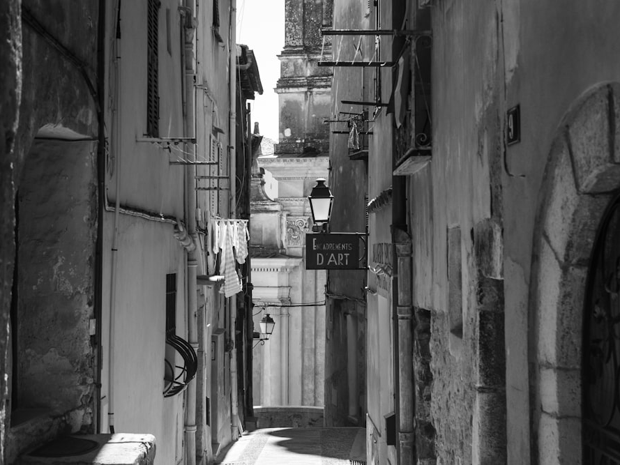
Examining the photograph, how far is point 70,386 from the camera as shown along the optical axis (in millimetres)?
5179

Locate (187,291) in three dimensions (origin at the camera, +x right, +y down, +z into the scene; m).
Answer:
(-1.52, 0.72, 10.20)

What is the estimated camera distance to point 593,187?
135 inches

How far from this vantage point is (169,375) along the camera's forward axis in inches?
346

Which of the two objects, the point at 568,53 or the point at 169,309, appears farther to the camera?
the point at 169,309

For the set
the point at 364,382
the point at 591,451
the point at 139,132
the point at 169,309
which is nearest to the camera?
the point at 591,451

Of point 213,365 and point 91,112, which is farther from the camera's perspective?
point 213,365

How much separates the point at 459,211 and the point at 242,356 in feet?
46.4

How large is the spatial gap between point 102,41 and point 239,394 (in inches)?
558

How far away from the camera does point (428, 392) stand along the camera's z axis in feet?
25.3

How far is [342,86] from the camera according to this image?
16841mm

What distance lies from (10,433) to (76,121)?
185 cm

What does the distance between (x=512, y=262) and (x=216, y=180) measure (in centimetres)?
964

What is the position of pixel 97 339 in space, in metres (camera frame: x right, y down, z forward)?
(-1.39, 0.71, 5.42)

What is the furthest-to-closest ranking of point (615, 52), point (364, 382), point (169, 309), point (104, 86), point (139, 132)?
point (364, 382), point (169, 309), point (139, 132), point (104, 86), point (615, 52)

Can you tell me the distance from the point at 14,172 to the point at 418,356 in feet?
18.6

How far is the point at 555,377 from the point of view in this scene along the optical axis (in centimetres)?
389

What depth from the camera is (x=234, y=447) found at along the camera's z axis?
15877 millimetres

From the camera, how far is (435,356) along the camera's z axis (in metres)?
7.04

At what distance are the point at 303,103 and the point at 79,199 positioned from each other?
18.9m

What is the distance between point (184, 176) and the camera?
9789mm

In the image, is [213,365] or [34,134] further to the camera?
[213,365]

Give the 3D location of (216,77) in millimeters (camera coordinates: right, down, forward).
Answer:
(-1628, -2696, 14374)
